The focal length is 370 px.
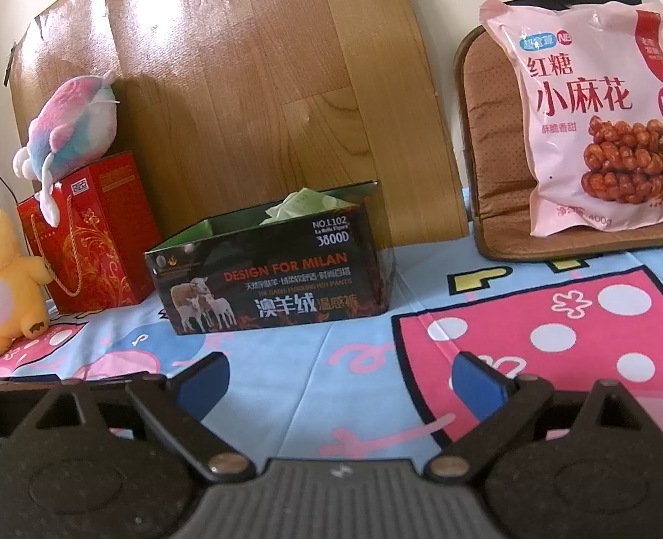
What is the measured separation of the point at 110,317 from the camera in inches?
16.33

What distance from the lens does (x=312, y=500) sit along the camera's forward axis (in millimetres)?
48

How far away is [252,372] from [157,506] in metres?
0.208

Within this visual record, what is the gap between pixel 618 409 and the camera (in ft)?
0.210

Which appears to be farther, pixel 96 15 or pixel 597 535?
pixel 96 15

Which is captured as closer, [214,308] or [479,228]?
[214,308]

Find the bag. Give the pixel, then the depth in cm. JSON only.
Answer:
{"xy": [605, 122], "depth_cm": 24.8}

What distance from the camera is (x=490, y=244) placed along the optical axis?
0.339m

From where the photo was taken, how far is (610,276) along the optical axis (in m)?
0.224

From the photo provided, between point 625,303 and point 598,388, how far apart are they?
0.178m

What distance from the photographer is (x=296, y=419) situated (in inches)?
7.60

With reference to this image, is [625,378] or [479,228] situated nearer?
[625,378]

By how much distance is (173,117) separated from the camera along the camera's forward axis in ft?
1.485

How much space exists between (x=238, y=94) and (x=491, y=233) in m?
0.339

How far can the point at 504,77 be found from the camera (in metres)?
0.335

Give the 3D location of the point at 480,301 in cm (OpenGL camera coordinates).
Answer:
(10.8, -2.3, -25.5)

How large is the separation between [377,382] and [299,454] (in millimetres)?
62

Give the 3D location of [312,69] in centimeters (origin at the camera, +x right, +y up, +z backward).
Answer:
(-2.3, 22.8, -38.3)
